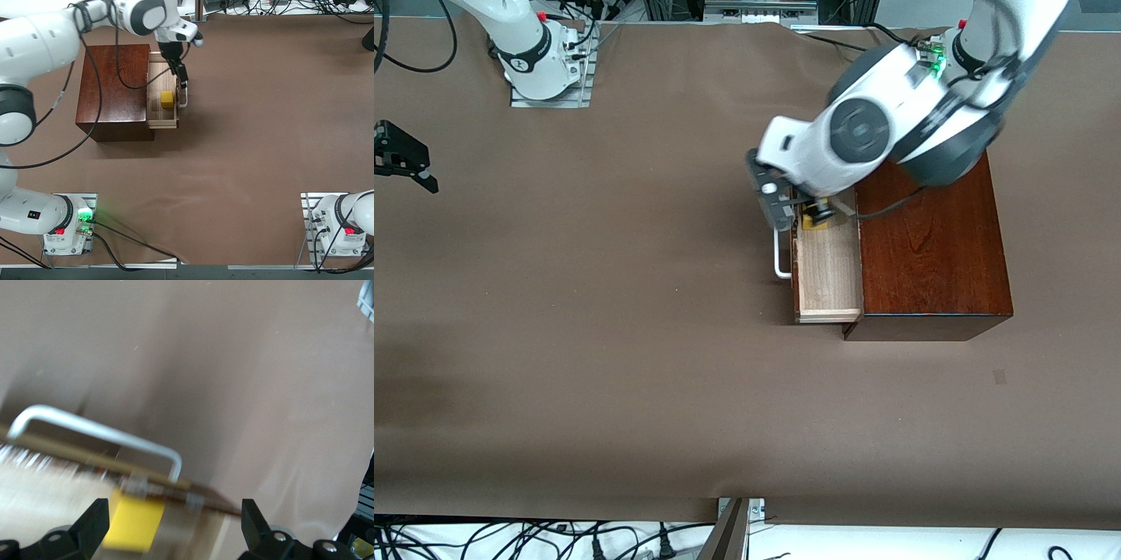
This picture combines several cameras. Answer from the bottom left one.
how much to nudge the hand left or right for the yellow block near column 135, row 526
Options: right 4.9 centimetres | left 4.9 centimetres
left 4.9 centimetres
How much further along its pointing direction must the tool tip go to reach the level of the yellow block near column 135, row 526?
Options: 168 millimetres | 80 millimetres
80 millimetres
